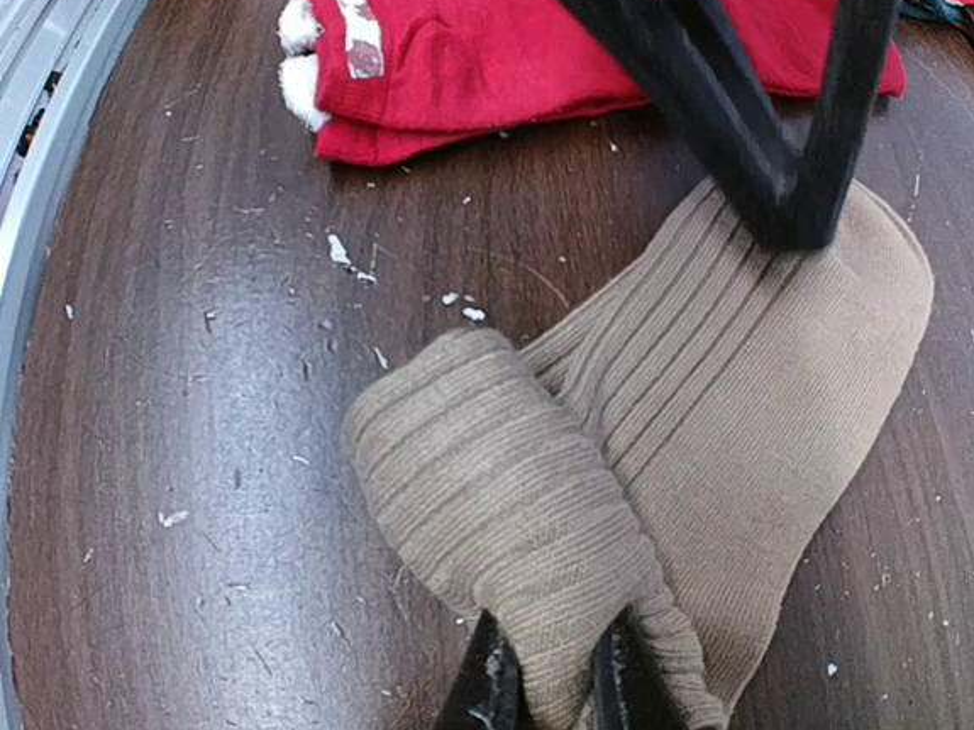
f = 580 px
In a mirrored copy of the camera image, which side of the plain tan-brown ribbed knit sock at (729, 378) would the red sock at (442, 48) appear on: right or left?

right

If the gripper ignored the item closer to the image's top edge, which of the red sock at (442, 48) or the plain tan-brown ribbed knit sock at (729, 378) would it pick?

the plain tan-brown ribbed knit sock

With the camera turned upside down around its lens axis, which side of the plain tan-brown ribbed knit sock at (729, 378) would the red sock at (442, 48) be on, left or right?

right

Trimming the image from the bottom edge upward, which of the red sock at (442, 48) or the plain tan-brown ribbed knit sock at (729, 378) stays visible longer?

the red sock

